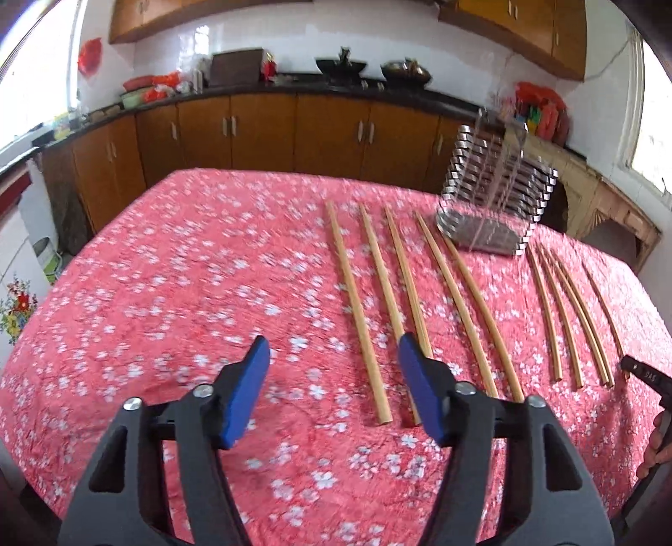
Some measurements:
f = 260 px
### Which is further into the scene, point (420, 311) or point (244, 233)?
point (244, 233)

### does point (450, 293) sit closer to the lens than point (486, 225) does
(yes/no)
yes

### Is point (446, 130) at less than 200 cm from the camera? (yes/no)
yes

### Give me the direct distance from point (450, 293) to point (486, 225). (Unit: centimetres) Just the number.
11.1

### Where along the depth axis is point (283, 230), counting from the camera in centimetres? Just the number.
26.9

